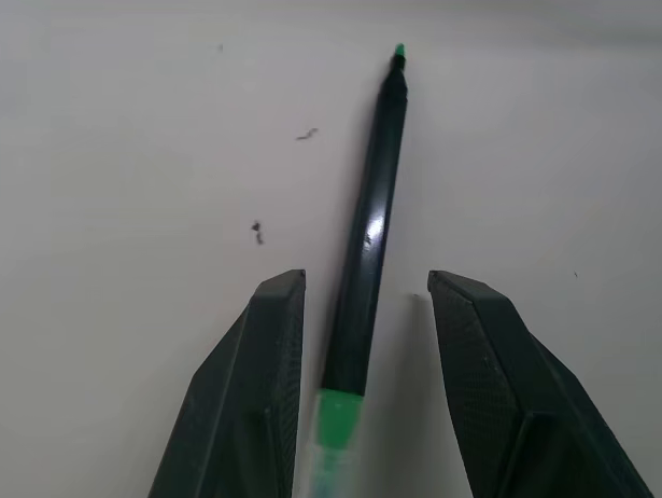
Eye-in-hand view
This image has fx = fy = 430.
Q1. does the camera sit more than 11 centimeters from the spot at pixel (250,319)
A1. Nope.

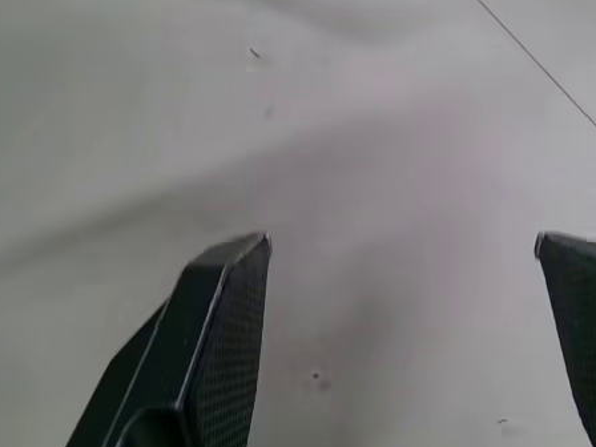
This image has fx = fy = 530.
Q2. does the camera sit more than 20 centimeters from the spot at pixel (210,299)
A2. Nope.

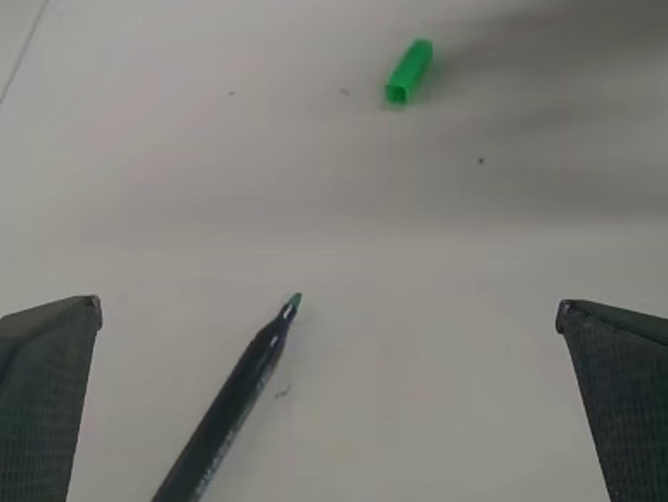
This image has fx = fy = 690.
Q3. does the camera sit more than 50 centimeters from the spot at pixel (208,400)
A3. Nope.

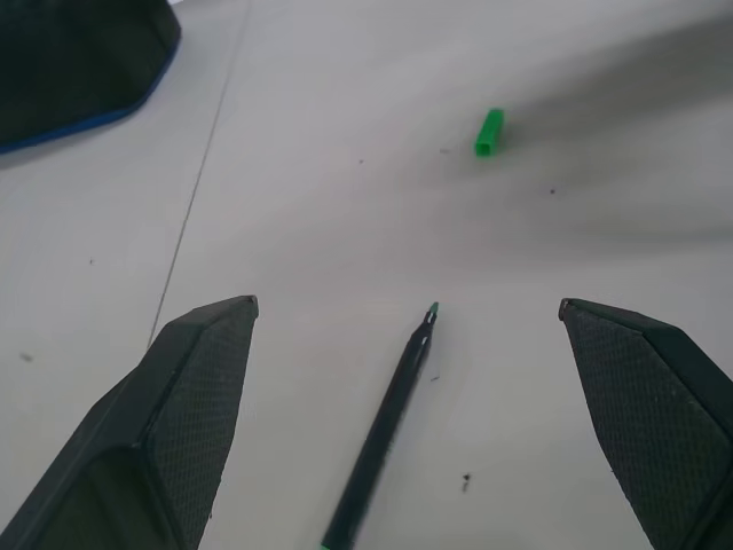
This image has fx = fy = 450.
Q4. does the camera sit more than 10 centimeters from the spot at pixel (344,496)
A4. Yep.

